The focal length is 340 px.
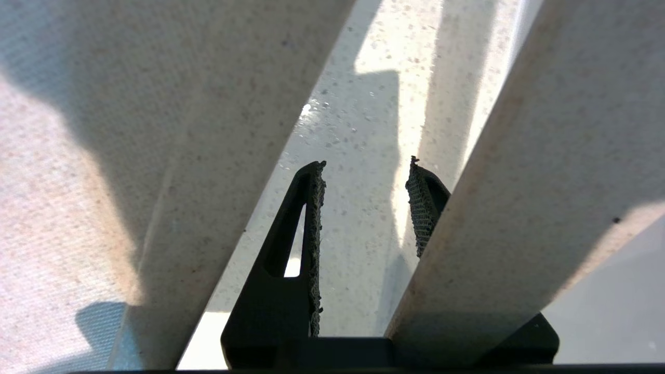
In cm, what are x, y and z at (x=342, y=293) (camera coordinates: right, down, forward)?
(0.6, 7.9, 25.1)

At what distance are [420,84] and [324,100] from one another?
0.065 meters

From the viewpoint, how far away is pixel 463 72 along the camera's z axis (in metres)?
0.221

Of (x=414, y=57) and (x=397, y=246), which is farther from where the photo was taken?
(x=397, y=246)

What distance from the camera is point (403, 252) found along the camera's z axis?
0.259 metres

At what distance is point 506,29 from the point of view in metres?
0.220

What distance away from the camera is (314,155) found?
0.203 meters

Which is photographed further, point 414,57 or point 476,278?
point 414,57

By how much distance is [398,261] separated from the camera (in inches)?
10.29

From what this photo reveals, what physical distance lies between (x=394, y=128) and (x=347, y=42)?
0.062 metres

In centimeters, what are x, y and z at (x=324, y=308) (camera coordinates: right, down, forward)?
(-0.7, 8.9, 24.9)

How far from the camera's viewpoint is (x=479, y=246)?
0.057 meters

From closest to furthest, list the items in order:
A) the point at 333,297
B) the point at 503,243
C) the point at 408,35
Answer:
the point at 503,243
the point at 408,35
the point at 333,297

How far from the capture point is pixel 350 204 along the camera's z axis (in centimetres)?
22.7

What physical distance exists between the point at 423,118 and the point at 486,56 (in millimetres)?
59

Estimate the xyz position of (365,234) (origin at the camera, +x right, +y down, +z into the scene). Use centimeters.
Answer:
(2.2, 3.3, 24.0)

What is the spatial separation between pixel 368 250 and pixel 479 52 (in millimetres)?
155

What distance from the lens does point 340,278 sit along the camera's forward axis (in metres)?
0.245

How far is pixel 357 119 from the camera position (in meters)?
0.207

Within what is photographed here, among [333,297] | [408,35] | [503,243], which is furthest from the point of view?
[333,297]

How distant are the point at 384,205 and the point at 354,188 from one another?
0.029m

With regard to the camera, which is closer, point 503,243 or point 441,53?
point 503,243

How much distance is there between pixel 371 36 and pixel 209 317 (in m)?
0.202
